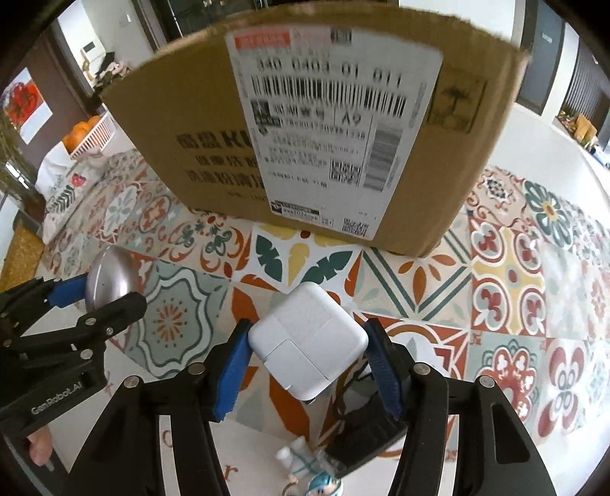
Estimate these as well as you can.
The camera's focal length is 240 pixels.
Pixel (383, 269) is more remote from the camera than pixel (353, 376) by 29mm.
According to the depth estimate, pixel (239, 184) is 148mm from the camera.
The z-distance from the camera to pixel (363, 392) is 132mm.
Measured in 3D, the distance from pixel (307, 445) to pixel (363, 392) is 52mm.
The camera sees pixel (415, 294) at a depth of 155mm.
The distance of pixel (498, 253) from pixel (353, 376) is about 161mm.
